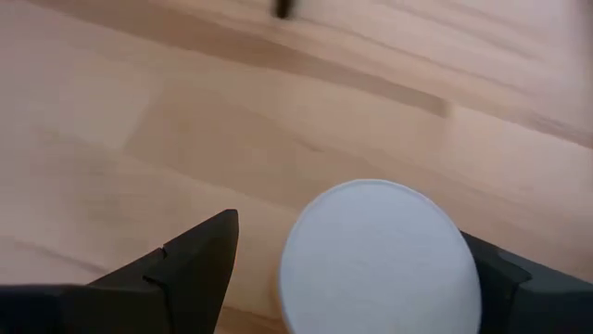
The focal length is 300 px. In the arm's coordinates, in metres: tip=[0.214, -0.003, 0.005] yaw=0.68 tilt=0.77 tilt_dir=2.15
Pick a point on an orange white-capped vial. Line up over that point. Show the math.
Orange white-capped vial: pixel (380, 255)
Spot straight below the gripper: (323, 219)
Gap right in the image ≈ 0.006 m
Gap up in the image ≈ -0.018 m
Image right, in the arm's axes = (cos(yaw), sin(yaw)) = (cos(0.68), sin(0.68)) = (0.778, 0.629)
Image up, in the arm's axes = (-sin(yaw), cos(yaw)) = (-0.629, 0.778)
Move = gap right * image right + gap up * image up = 0.006 * (0.778, 0.629) + (-0.018) * (-0.629, 0.778) = (0.016, -0.010) m
Goal = tip + move = (0.214, -0.003) + (0.016, -0.010) = (0.230, -0.013) m
Distance to move = sqrt(0.016^2 + (-0.010)^2) = 0.019 m
Lined up to begin with (within 0.02 m)? 0.019 < 0.02, so yes
